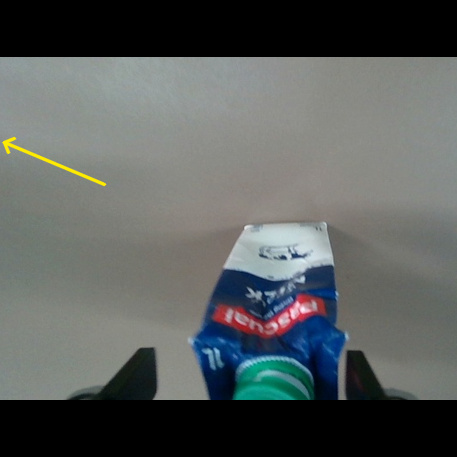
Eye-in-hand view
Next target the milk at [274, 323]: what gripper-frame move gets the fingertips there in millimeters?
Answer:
right: 10, up: 25, back: 16
